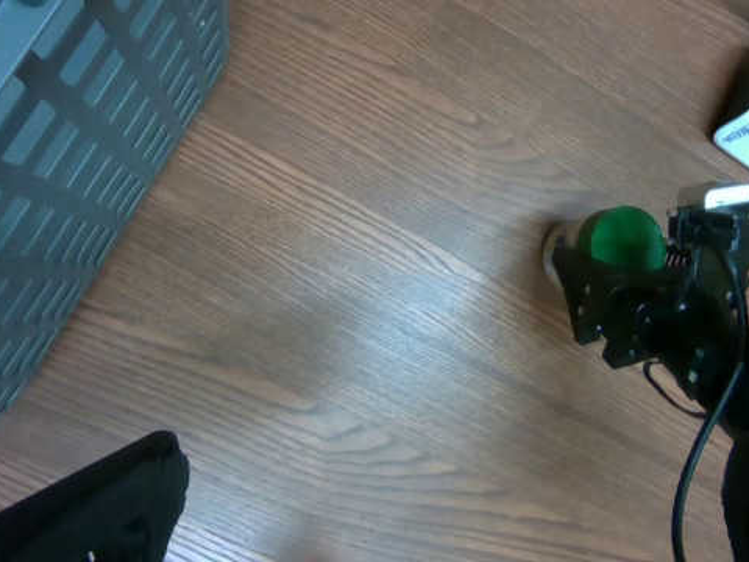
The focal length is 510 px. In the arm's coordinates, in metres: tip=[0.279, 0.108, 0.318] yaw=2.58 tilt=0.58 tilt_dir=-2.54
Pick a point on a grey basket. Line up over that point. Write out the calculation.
Grey basket: at (74, 80)
Spot straight below the gripper: (327, 350)
Gap right in the picture ≈ -0.111 m
Gap up in the picture ≈ 0.116 m
Picture right, in the arm's axes = (cos(yaw), sin(yaw)) = (cos(2.58), sin(2.58)) = (-0.846, 0.533)
Picture up, in the arm's axes = (-sin(yaw), cos(yaw)) = (-0.533, -0.846)
Move = gap right × picture right + gap up × picture up = -0.111 × (-0.846, 0.533) + 0.116 × (-0.533, -0.846) = (0.032, -0.157) m
New position = tip + move = (0.279, 0.108) + (0.032, -0.157) = (0.311, -0.049) m
Length of the move = √(0.032² + (-0.157)²) = 0.160 m
Already lined up (within 0.02 m)? 0.160 ≥ 0.02, so no
